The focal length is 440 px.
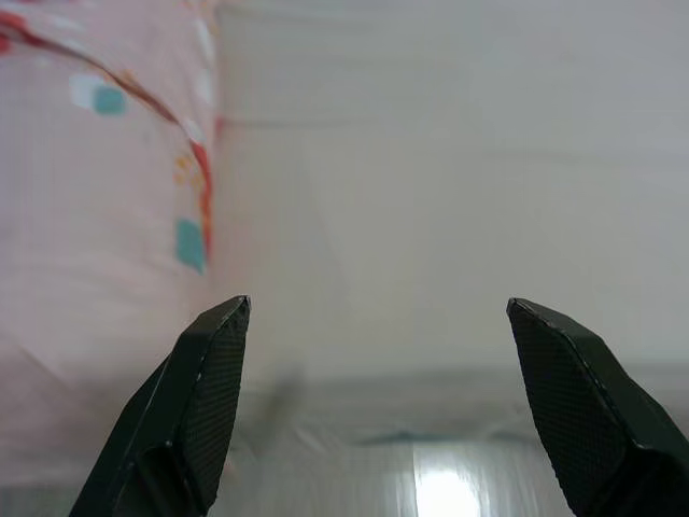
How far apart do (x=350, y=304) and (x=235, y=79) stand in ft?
0.92

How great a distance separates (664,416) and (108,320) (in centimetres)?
24.5

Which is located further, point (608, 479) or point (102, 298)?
point (102, 298)

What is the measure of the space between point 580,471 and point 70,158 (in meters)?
0.31

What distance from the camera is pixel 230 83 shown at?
46.2 centimetres

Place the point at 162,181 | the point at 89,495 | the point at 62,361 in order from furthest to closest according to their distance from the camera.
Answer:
the point at 162,181 → the point at 62,361 → the point at 89,495

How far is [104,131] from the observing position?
0.969 feet

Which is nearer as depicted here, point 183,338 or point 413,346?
point 183,338

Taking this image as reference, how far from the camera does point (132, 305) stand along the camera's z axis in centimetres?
24.5

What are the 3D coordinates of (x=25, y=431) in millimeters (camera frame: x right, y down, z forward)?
(-177, 100, 247)

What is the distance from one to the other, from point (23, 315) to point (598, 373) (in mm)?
264

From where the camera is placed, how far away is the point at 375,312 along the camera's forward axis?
34.9 cm

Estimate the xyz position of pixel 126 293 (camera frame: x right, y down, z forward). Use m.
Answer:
(-0.121, 0.022, 0.246)

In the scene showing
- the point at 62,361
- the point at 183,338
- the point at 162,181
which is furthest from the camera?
the point at 162,181

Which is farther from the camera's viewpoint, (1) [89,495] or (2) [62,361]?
(2) [62,361]

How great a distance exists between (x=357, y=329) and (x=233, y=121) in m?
0.25

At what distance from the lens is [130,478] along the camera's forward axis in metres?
0.06

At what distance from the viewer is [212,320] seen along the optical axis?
0.09 metres

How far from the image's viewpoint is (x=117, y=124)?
30.2 centimetres

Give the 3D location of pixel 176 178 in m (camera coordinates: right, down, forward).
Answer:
(-0.113, -0.051, 0.298)

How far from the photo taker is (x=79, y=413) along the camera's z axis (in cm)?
23.8

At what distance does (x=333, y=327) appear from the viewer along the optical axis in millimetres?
344

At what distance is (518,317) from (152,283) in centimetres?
21.2
